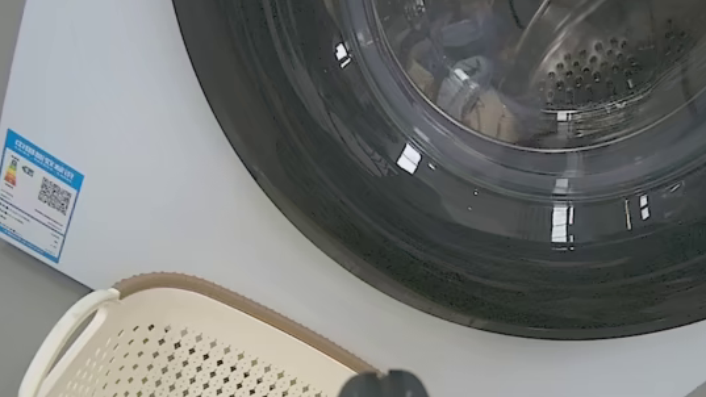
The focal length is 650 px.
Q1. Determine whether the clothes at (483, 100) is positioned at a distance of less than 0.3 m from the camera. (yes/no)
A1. No

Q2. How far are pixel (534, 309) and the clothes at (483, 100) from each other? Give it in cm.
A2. 15.3

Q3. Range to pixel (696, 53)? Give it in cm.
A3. 40.1

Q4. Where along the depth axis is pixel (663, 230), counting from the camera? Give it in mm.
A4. 406

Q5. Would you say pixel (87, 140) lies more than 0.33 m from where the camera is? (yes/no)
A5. Yes

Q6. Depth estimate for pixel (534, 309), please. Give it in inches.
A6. 17.3

